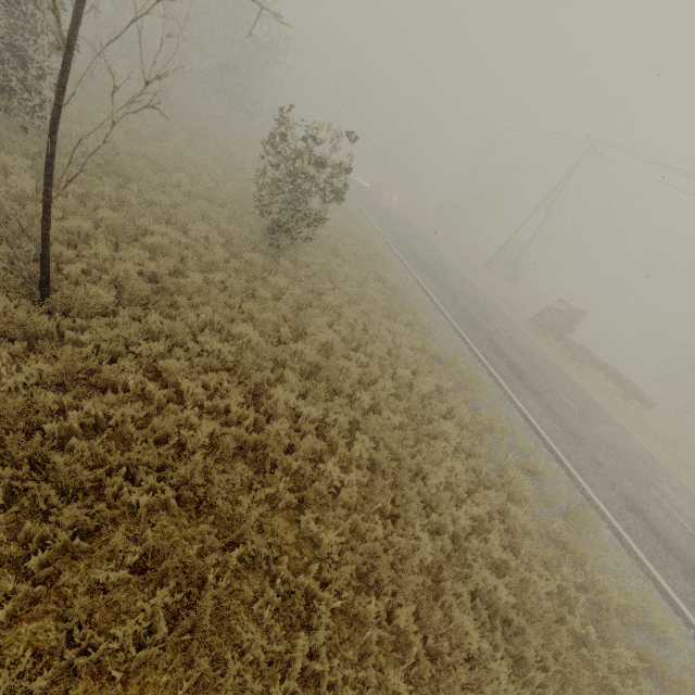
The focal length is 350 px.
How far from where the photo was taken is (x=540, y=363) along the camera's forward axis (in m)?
16.9

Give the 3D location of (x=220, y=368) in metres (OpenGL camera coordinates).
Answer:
(-2.81, -0.47, -7.72)

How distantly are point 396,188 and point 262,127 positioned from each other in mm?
24527

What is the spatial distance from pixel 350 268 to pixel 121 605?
13.8 meters

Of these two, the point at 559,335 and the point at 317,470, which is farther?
the point at 559,335

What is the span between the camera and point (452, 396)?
34.2 feet

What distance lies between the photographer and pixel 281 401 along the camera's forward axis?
708 cm

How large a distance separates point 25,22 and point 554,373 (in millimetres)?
22815

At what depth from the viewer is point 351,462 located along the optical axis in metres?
7.30

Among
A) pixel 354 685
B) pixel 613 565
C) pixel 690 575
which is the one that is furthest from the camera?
pixel 690 575

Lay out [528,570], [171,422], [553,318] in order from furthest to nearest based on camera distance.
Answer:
[553,318] → [528,570] → [171,422]

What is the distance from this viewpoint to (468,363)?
13.5m

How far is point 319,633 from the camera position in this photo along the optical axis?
14.4ft

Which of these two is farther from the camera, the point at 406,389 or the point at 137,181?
the point at 137,181

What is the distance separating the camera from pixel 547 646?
5582 millimetres

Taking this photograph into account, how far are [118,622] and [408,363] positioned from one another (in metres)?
9.02

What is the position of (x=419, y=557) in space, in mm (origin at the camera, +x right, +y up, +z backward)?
(1160, -3375, -5582)

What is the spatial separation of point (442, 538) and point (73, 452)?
631 centimetres

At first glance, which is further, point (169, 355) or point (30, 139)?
point (30, 139)
